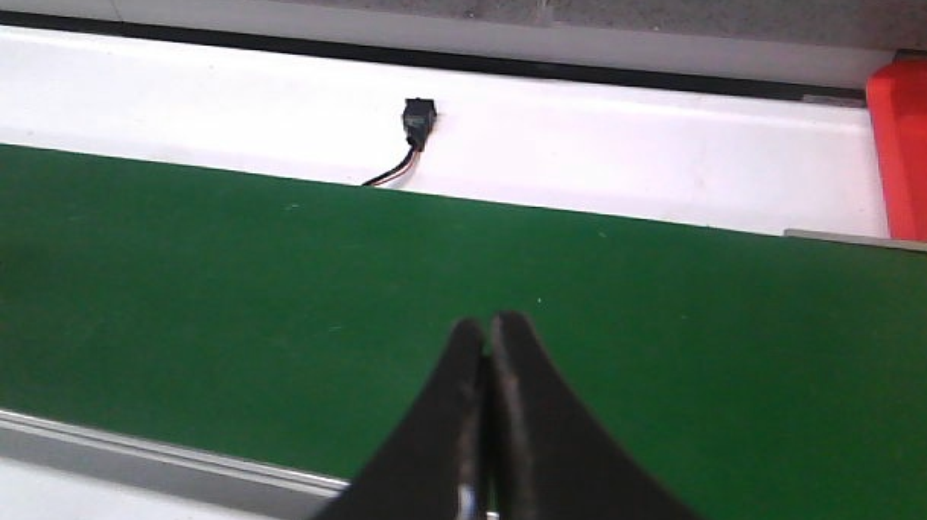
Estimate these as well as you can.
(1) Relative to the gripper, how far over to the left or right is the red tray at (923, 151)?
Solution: 26.6 cm right.
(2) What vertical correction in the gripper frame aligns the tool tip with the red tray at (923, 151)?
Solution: 8.1 cm down.
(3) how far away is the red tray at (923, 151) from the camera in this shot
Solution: 46.6 cm.
